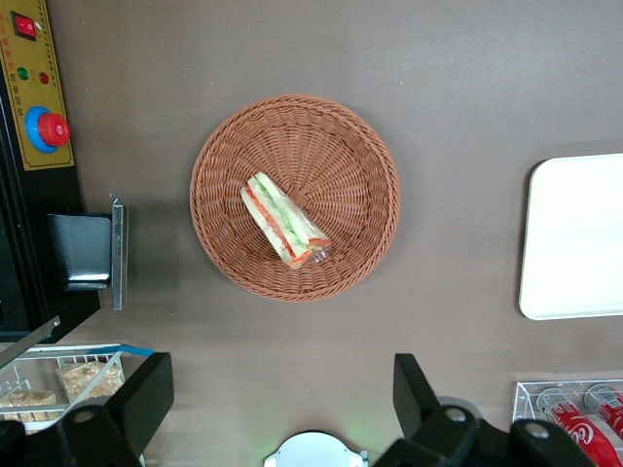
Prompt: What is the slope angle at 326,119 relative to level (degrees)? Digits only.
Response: 60

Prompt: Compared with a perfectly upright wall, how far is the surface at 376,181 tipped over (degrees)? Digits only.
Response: 31

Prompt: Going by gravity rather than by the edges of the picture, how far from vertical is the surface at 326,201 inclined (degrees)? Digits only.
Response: 89

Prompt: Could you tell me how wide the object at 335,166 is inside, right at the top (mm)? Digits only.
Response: 275

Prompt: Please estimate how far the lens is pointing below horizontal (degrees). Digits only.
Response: 74

